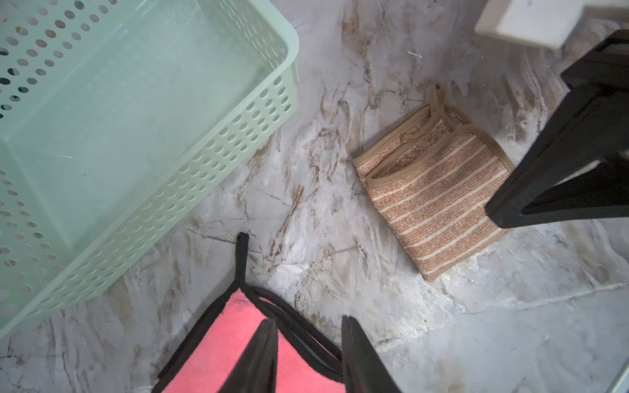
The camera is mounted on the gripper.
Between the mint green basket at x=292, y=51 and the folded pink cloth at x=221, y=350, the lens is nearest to the mint green basket.
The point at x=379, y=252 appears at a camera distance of 225 millimetres.
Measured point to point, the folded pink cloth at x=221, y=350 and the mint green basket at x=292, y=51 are 254 millimetres apart.
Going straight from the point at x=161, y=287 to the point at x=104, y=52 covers 277 millimetres.
